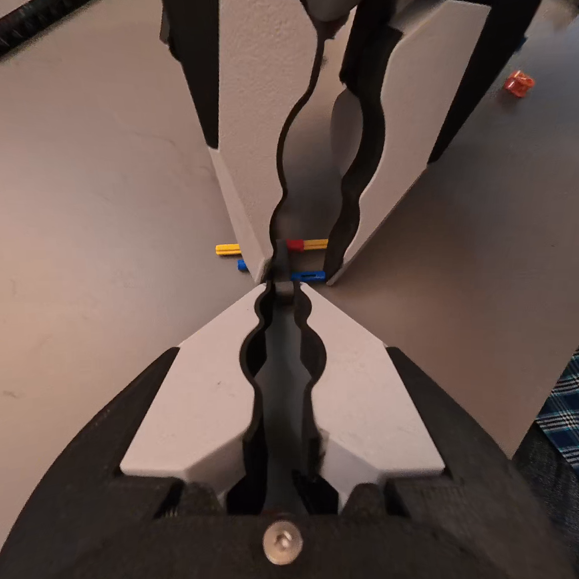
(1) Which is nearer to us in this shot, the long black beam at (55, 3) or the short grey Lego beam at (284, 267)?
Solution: the short grey Lego beam
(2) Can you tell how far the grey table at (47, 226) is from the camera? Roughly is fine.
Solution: roughly 147 mm
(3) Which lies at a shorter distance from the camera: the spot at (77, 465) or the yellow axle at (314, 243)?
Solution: the spot at (77, 465)
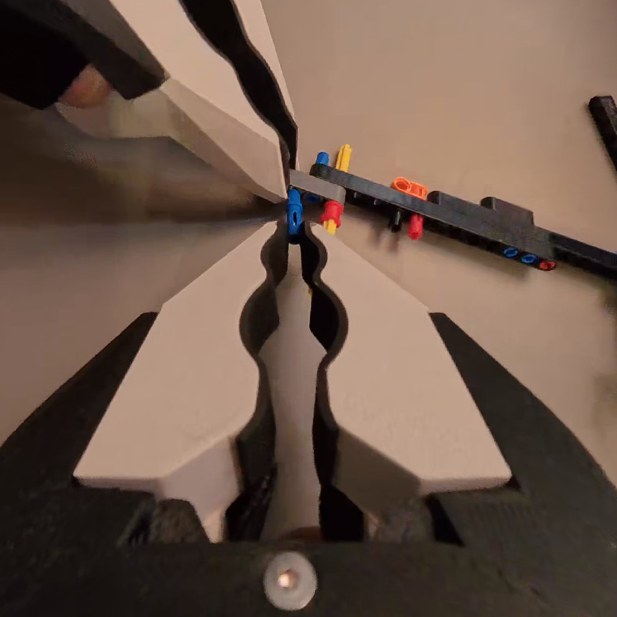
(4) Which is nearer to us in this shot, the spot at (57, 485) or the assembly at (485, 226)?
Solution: the spot at (57, 485)
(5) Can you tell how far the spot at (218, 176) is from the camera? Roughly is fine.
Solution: roughly 164 mm
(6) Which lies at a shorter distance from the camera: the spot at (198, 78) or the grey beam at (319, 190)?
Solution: the spot at (198, 78)
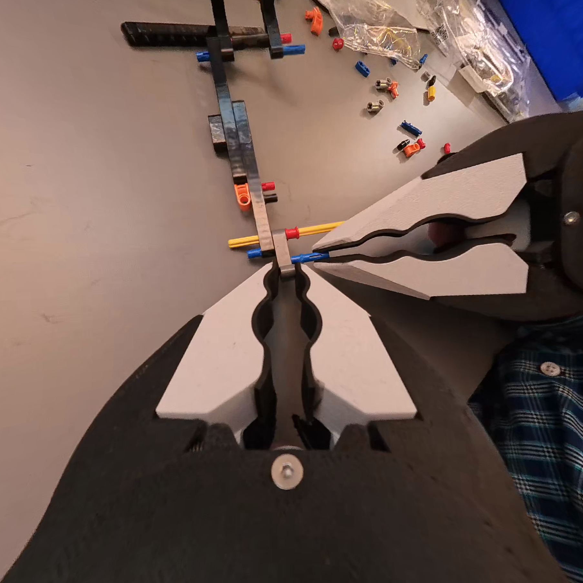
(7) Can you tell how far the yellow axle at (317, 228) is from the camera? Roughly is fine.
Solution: roughly 157 mm
